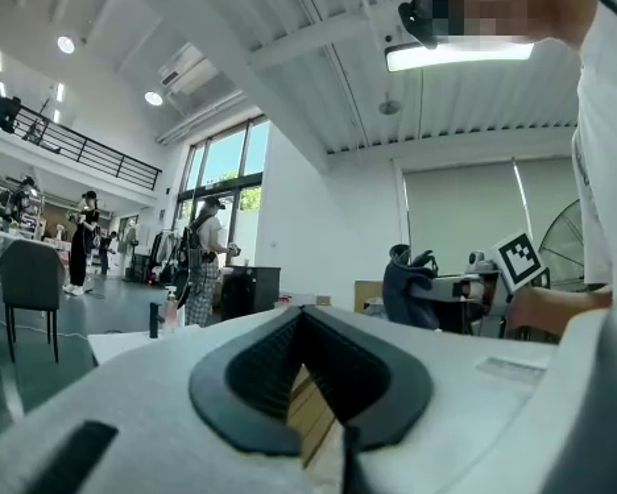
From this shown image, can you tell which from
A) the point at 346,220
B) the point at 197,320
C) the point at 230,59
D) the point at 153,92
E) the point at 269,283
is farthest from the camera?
the point at 153,92

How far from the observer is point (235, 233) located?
4.13 meters

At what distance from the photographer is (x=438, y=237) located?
8.199 feet

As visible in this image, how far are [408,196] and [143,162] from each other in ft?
24.21

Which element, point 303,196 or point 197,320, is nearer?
point 197,320

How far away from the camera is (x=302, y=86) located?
157.5cm

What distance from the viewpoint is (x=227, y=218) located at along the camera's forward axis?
4304 mm

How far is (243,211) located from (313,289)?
2.34 metres

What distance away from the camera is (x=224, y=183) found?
4328 millimetres

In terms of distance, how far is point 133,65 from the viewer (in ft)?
9.34

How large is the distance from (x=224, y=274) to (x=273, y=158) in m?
2.34

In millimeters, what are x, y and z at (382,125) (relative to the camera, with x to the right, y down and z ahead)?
(986, -1519, 2171)

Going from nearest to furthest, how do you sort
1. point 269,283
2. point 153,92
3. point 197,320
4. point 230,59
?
1. point 230,59
2. point 197,320
3. point 269,283
4. point 153,92

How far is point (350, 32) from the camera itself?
34.23 inches

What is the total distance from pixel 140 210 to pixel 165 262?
10.166 ft

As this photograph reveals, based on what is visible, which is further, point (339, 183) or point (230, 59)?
point (339, 183)

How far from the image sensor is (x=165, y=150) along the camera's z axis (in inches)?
213.36

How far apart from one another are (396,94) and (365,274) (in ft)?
7.29

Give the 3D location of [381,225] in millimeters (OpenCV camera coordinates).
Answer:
(1006, -271, 2651)

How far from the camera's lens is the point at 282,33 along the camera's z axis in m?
1.00

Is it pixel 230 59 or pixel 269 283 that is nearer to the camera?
pixel 230 59

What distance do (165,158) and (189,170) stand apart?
1.41 meters

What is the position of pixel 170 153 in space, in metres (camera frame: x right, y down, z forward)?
(-4.771, -3.082, 5.423)
